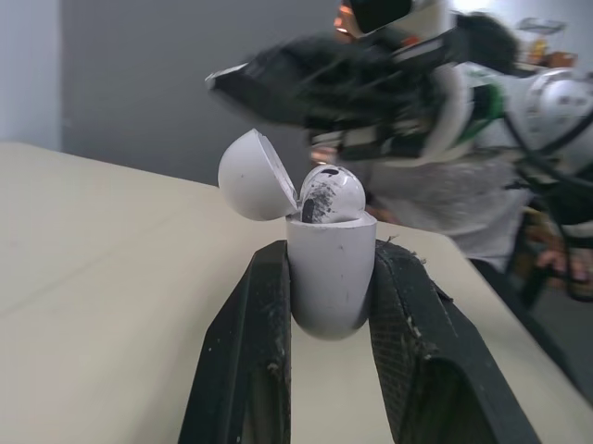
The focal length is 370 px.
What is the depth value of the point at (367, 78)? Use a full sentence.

The point at (367, 78) has a depth from the camera of 14.0 cm.

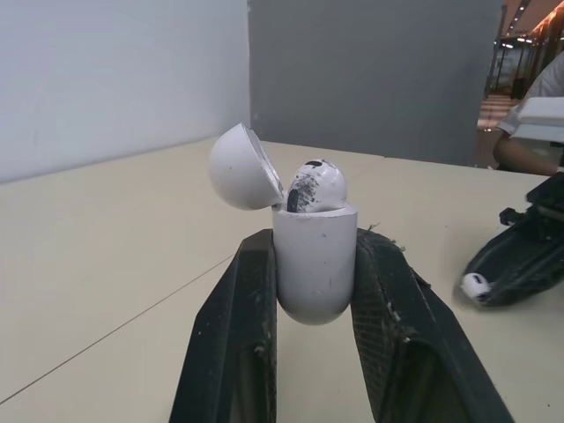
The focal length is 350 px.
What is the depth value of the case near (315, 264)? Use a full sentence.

The case near (315, 264) has a depth from the camera of 7.5 cm.

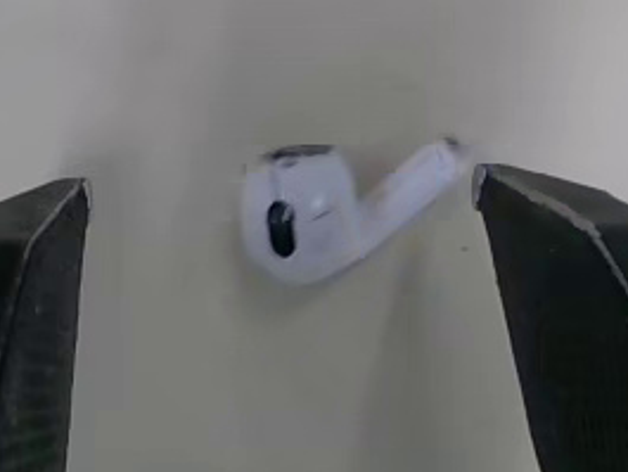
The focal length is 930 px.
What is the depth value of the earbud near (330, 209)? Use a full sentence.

The earbud near (330, 209) has a depth from the camera of 12.8 cm.

